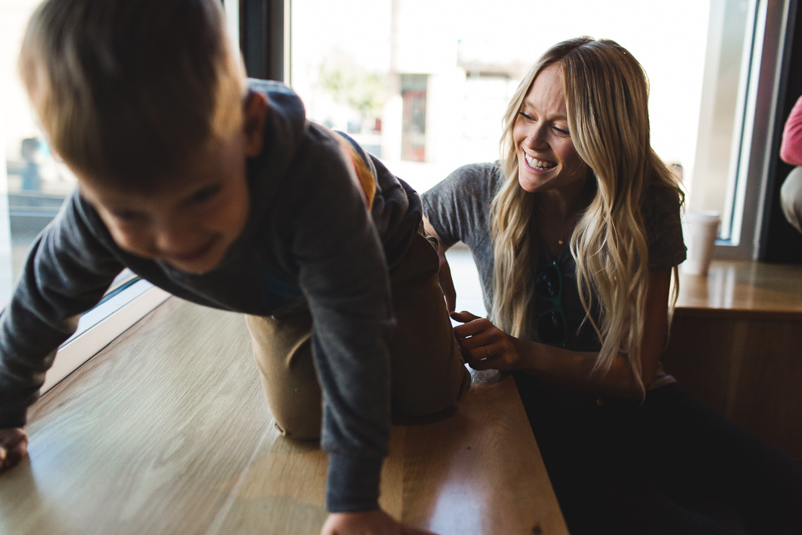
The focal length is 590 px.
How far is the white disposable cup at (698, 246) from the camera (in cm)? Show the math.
Endpoints: (701, 211), (701, 275)
True size ≈ 18.8 cm
Size in the image = 275 - 211 = 64 px
Depth = focal length × true size / size in the image = 590 × 18.8 / 64 = 173.3 cm
